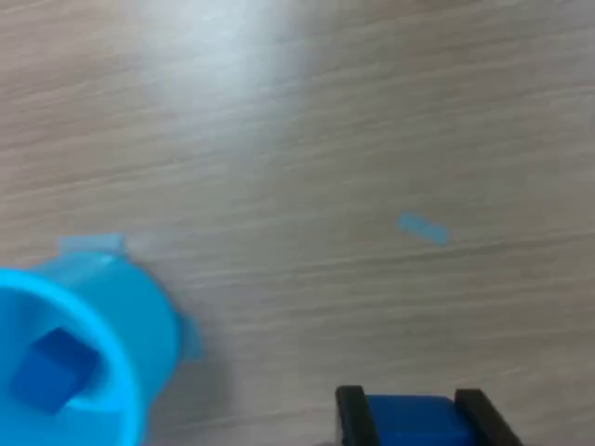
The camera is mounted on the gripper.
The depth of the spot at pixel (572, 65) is 240 millimetres.
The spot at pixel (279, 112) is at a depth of 258 millimetres.
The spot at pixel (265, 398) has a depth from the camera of 284 millimetres.
